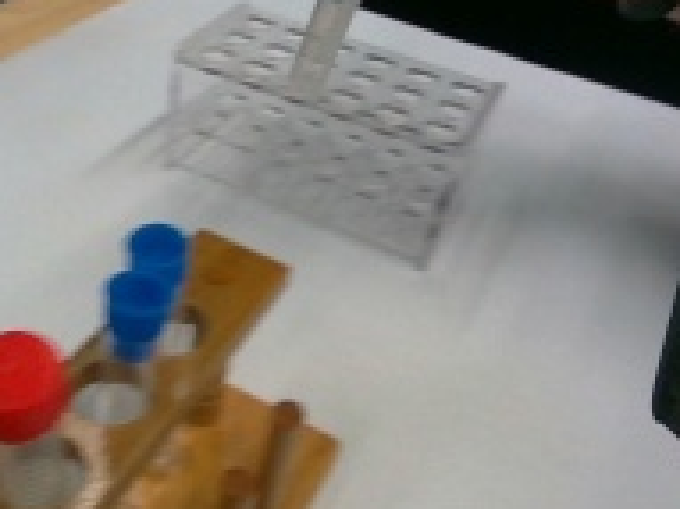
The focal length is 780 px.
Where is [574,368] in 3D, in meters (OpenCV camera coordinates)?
(0.103, 0.051, 0.369)

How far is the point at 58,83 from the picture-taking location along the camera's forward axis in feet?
1.56

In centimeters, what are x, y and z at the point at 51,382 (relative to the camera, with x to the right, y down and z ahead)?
(-5.6, 2.5, 14.4)

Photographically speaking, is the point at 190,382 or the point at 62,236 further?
the point at 62,236

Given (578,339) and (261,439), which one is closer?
(261,439)

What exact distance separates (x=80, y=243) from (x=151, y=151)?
92 mm

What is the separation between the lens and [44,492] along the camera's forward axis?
0.17 m

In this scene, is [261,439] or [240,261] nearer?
[240,261]

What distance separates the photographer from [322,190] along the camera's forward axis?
1.315ft

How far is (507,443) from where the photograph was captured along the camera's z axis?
0.33 m

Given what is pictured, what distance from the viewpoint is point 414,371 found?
34.8 centimetres

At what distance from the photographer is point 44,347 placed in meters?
0.15

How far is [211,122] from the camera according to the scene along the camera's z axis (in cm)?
40.7

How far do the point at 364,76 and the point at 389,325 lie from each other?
0.435 feet

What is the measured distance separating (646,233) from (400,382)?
0.20m

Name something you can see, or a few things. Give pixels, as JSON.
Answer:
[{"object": "clear rack", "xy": [350, 144]}]

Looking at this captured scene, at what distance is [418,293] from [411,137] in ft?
0.25

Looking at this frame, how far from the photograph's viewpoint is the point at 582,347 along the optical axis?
1.250 ft
